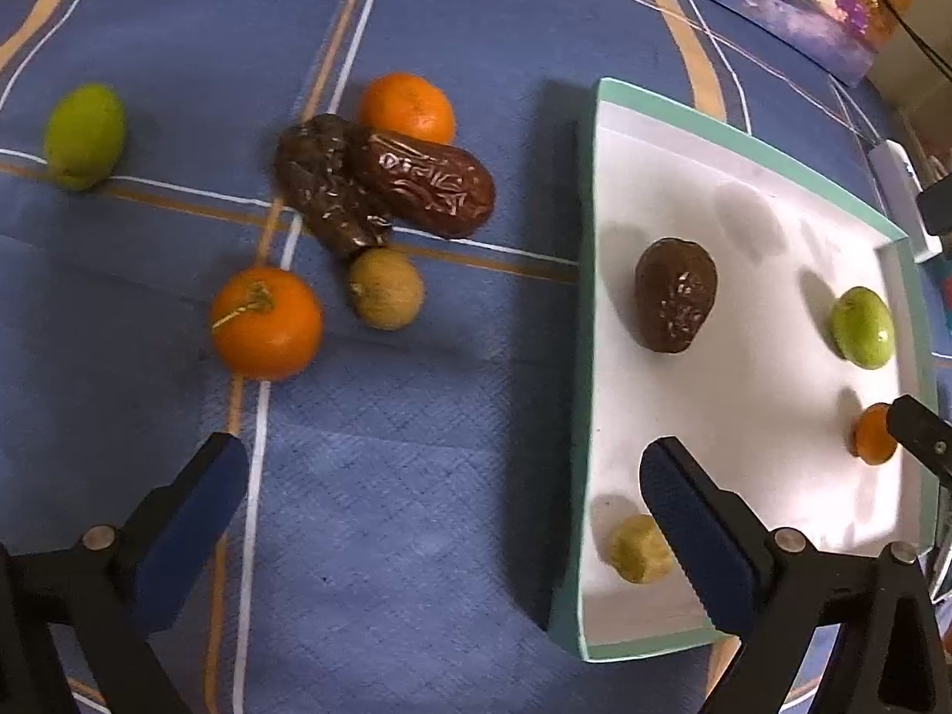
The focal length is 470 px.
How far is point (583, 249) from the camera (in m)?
0.167
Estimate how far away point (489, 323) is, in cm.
16.7
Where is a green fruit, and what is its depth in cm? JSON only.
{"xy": [83, 143], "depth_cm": 13.5}
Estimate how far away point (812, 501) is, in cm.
16.3
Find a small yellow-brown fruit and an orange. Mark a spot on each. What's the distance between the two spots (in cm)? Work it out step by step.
Small yellow-brown fruit: at (387, 289), depth ≈ 14.3 cm
Orange: at (263, 316), depth ≈ 12.6 cm
Difference across the image ≈ 3.4 cm
Depth difference = 14.3 - 12.6 = 1.7 cm
Total distance = sqrt(difference across the image^2 + depth difference^2) = sqrt(3.4^2 + 1.7^2) = 3.8 cm
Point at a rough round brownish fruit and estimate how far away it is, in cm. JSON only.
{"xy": [673, 279], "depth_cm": 15.4}
